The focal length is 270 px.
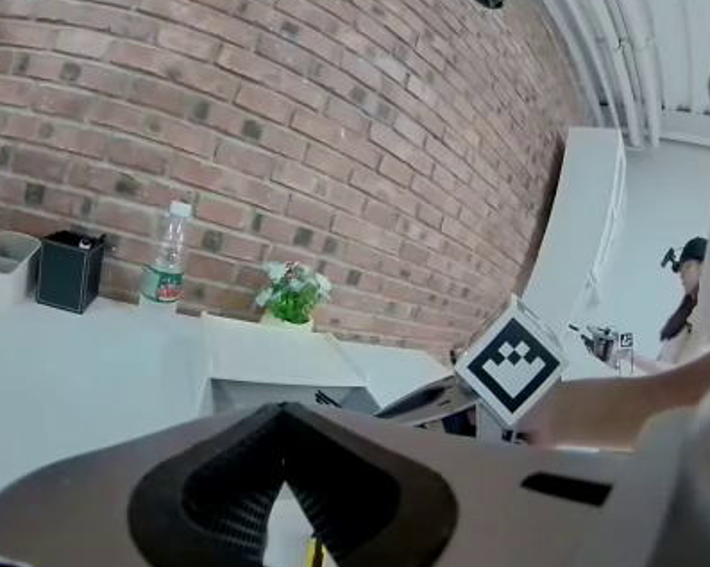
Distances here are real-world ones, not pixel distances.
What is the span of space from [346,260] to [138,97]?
22.23 inches

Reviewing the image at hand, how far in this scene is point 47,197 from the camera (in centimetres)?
25.7

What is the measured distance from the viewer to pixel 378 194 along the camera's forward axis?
25.96 inches

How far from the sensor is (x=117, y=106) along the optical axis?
0.284 m

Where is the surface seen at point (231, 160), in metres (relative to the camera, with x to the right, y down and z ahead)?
(-0.223, -0.235, 0.440)

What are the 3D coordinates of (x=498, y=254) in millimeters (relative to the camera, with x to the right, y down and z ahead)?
(576, -106, 1085)

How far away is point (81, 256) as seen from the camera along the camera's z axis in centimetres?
27.0

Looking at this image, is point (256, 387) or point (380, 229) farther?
point (380, 229)

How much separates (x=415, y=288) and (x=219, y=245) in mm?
593

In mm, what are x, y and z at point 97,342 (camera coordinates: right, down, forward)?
(-360, 97, 272)

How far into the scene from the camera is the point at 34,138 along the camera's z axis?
0.209 metres

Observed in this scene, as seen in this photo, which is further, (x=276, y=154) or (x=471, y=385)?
(x=276, y=154)

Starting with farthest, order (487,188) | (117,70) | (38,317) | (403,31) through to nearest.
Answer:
(487,188)
(403,31)
(117,70)
(38,317)

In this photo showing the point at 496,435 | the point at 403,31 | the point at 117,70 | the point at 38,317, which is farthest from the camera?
the point at 403,31

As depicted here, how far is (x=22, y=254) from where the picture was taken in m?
0.239

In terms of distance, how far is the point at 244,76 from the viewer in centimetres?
39.3

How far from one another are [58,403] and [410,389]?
63.2 cm

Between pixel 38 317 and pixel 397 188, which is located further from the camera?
pixel 397 188

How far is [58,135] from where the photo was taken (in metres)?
0.236

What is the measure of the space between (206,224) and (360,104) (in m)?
0.434

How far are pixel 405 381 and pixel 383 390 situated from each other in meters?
0.102

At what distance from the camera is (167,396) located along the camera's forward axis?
10.78 inches

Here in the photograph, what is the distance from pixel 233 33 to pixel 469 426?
675mm
